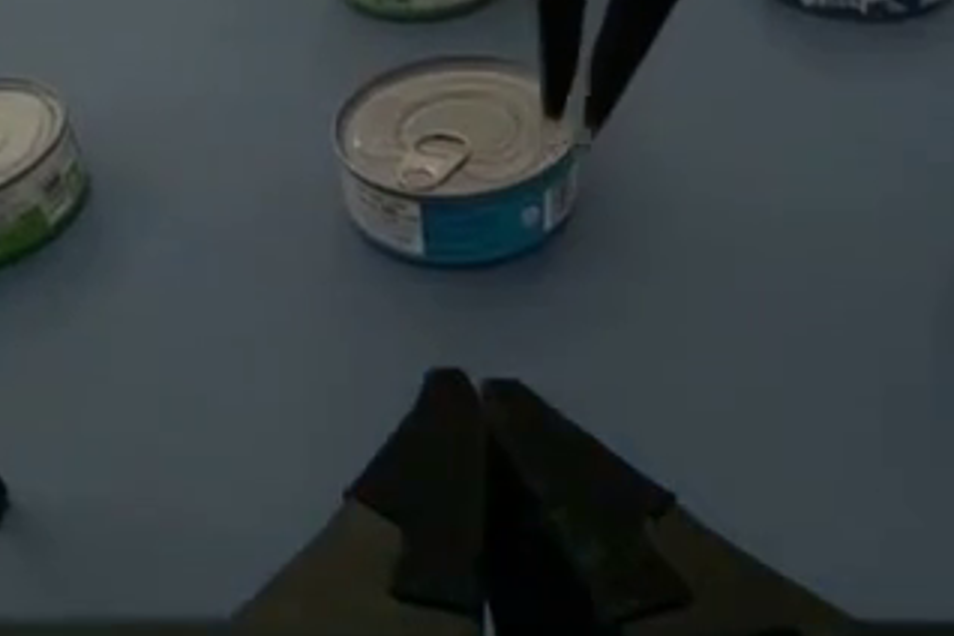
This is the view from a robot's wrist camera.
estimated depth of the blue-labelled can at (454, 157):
12.7 inches
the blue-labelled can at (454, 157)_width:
3.1 inches
